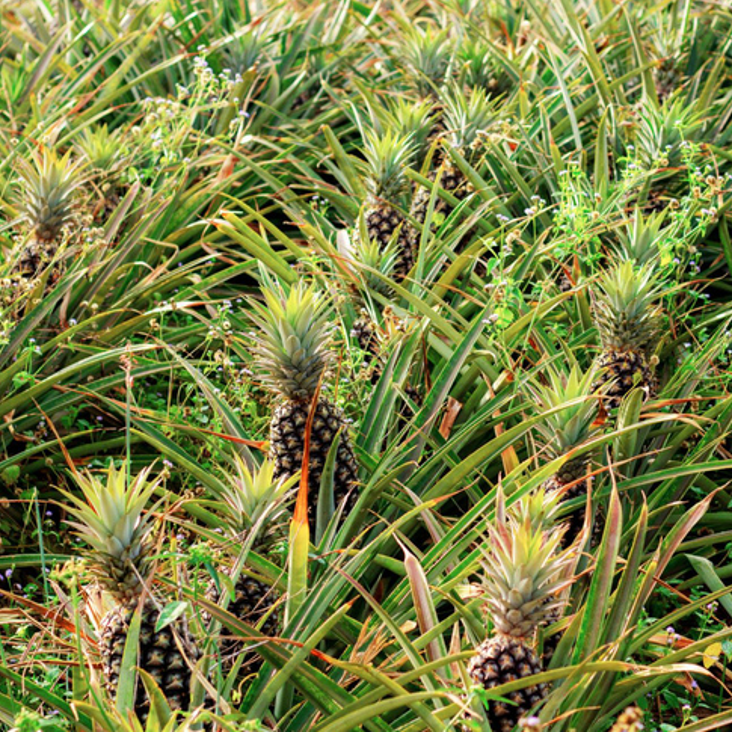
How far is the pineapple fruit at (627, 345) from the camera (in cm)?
268.9
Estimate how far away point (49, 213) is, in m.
3.270
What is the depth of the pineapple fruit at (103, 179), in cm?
366.8
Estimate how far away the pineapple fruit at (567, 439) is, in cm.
244.1
